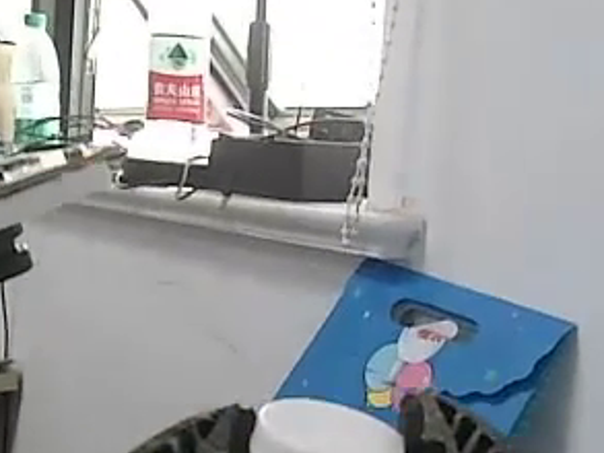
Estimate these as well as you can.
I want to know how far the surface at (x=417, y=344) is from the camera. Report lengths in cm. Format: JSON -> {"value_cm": 59.9}
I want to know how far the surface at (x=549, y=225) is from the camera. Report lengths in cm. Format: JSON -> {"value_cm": 56.1}
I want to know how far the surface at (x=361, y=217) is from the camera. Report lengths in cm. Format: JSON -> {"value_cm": 66.0}
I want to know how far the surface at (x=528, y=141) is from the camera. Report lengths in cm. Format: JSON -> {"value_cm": 57.9}
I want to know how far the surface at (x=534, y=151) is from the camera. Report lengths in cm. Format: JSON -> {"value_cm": 57.4}
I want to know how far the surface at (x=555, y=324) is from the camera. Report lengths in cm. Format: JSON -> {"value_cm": 54.3}
